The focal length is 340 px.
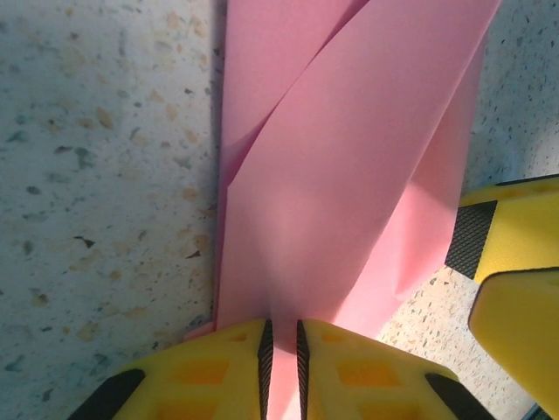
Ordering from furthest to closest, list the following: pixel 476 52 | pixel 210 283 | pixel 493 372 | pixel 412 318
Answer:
pixel 493 372, pixel 412 318, pixel 476 52, pixel 210 283

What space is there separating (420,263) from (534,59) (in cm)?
9.3

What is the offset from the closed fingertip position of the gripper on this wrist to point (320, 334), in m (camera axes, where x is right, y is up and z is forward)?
(0.008, 0.006, -0.016)

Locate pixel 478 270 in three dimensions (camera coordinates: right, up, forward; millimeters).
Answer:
(71, -22, 120)

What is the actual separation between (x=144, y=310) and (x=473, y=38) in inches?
4.57

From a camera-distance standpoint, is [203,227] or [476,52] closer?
[203,227]

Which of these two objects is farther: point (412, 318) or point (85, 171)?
point (412, 318)

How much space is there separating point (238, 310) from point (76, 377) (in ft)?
0.118

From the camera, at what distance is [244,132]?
7.1 cm

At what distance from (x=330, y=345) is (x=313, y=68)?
0.199ft

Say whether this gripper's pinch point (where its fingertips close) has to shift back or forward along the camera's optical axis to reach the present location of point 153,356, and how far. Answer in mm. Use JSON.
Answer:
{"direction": "back", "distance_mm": 26}

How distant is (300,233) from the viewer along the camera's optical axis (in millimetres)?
89

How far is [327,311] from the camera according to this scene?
10.4 centimetres

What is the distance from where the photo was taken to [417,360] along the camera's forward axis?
0.066 metres

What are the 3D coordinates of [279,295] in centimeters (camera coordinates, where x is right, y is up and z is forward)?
(0.0, -2.3, 9.1)

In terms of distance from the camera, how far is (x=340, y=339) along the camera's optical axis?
0.075 metres

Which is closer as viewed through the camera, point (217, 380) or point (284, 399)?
point (217, 380)

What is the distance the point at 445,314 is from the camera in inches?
6.22

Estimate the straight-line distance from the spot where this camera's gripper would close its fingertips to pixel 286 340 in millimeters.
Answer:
6

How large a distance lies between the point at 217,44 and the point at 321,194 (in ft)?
0.142

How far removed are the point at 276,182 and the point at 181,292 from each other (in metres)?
0.033

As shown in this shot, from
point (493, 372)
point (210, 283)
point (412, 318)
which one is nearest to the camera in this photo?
point (210, 283)

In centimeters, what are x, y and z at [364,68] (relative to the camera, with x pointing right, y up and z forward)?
(2.1, 3.4, 8.3)

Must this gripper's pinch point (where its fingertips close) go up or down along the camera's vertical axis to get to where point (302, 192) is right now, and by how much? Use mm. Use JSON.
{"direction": "up", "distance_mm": 39}

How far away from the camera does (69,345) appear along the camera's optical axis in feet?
0.215

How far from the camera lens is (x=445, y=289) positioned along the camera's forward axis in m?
0.149

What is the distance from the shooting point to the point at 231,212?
7.6 cm
